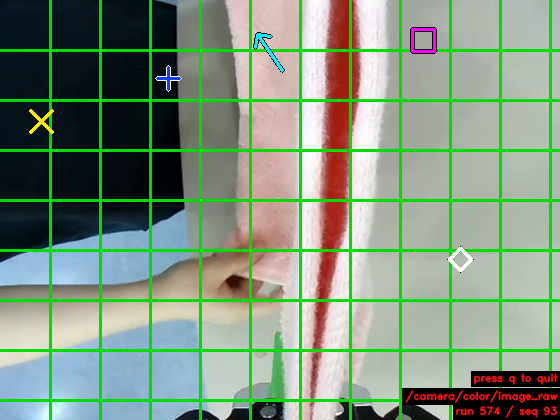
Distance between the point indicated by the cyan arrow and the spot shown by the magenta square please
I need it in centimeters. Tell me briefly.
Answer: Roughly 19.9 centimetres in a straight line.
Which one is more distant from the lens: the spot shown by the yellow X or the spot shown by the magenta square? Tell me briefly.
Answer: That's the spot shown by the magenta square.
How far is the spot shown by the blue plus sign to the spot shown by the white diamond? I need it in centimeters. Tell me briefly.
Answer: ~46.6 centimetres
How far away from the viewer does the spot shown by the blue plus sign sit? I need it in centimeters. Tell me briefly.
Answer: Roughly 57.9 centimetres from the viewpoint.
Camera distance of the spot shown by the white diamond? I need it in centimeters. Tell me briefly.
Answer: Roughly 49.7 centimetres from the viewpoint.
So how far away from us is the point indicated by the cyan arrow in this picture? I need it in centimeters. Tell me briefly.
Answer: About 47.5 centimetres from the camera.
